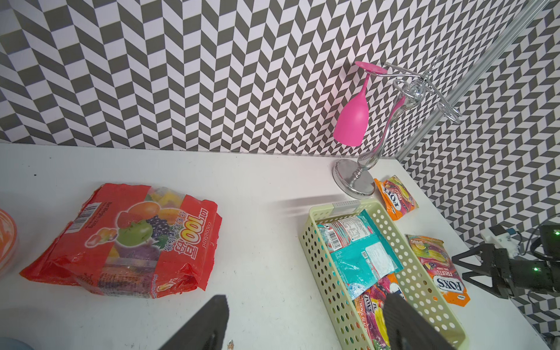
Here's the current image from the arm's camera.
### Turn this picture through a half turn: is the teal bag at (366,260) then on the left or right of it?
Left

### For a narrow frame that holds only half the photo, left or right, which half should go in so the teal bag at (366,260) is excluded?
Left

